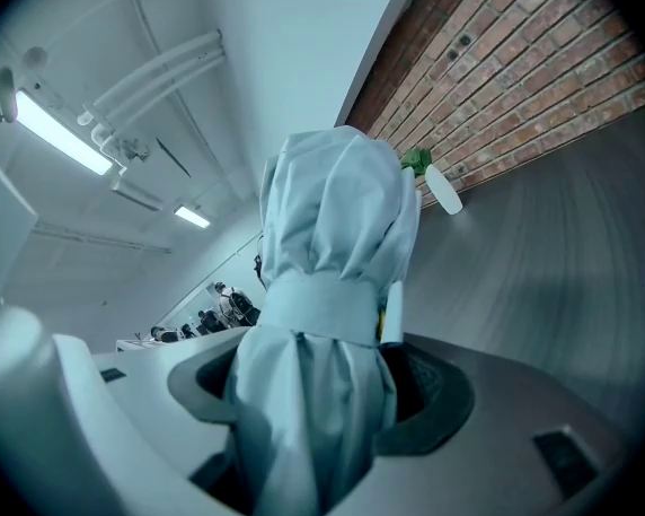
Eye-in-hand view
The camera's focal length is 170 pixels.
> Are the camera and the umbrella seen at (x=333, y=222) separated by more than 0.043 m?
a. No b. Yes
b
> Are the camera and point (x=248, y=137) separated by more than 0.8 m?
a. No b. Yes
b
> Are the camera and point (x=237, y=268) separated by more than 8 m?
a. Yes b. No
b
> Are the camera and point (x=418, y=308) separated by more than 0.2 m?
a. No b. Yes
b
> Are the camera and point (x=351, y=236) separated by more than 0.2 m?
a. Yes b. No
b
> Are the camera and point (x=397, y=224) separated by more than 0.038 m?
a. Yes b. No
a
